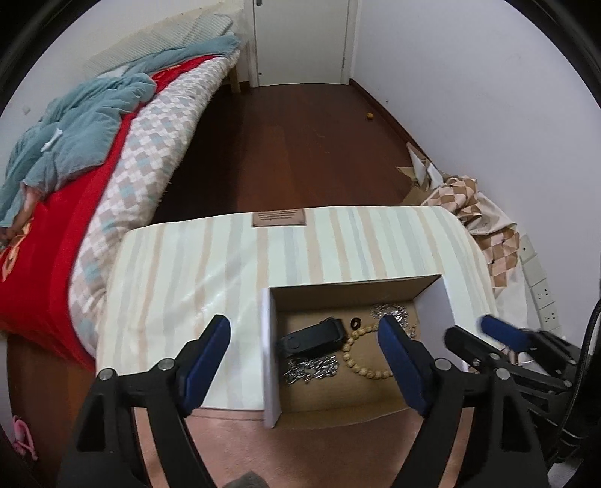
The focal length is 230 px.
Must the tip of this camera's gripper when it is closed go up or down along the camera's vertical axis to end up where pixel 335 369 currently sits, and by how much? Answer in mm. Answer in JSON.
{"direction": "down", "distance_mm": 83}

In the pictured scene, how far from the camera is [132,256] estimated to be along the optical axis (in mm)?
278

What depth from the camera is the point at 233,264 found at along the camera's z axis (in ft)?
0.904

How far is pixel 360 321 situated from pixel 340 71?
2264mm

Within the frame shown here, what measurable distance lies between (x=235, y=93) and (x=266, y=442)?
219.8 centimetres

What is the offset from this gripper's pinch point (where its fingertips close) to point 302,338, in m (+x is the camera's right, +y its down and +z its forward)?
(0.000, 0.035, 0.056)

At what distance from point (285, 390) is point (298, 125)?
1402 mm

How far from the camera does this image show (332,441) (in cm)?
17.8

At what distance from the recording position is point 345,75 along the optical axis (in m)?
1.652

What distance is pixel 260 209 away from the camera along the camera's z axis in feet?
2.966

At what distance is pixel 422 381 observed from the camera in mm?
68

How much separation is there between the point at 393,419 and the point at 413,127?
1396 mm

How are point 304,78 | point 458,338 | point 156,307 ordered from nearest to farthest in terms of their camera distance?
1. point 458,338
2. point 156,307
3. point 304,78

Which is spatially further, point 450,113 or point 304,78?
point 304,78

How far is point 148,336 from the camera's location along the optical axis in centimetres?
22.3

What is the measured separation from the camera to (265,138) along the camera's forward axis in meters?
1.171

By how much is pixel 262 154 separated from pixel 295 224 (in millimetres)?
938

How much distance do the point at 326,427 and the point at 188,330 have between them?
0.599ft

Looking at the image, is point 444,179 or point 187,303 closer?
point 187,303

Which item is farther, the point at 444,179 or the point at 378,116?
the point at 378,116

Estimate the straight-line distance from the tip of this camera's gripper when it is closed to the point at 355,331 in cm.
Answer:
12.6

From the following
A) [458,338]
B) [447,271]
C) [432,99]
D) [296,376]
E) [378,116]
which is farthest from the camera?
[378,116]

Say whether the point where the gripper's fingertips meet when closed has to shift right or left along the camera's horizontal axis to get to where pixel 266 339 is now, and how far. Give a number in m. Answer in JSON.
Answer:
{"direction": "left", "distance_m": 0.028}

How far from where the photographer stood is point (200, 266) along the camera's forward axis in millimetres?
274

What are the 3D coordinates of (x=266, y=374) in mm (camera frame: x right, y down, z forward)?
(-27, 89, 155)

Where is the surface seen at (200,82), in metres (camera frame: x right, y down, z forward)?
(-0.418, -0.706, 0.675)

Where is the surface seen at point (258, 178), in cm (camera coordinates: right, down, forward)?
(-20.2, -34.7, 99.5)
